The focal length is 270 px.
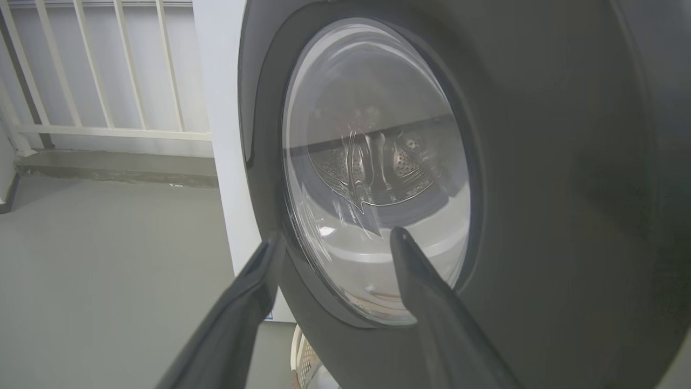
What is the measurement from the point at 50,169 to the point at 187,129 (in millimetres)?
692

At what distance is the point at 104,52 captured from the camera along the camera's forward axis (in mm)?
1014

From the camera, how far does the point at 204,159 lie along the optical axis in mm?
1319

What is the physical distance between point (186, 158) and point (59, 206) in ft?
1.702

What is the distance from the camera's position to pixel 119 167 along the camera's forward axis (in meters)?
1.182

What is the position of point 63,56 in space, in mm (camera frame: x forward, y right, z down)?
(1013, -1138, -528)

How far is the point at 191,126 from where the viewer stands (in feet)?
3.814

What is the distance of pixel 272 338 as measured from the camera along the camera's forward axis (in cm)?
59.6

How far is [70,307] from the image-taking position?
0.622 metres

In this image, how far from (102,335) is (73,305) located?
6.04 inches

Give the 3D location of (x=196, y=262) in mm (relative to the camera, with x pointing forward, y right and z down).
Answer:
(805, -450, 232)

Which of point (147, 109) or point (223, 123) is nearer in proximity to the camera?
point (223, 123)

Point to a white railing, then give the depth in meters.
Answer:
(108, 71), 1.047 meters

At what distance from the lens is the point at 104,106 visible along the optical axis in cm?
109.7

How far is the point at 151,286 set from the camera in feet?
2.317

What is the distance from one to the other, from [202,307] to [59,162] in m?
1.171

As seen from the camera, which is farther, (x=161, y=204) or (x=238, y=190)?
(x=161, y=204)

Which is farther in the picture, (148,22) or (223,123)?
(148,22)
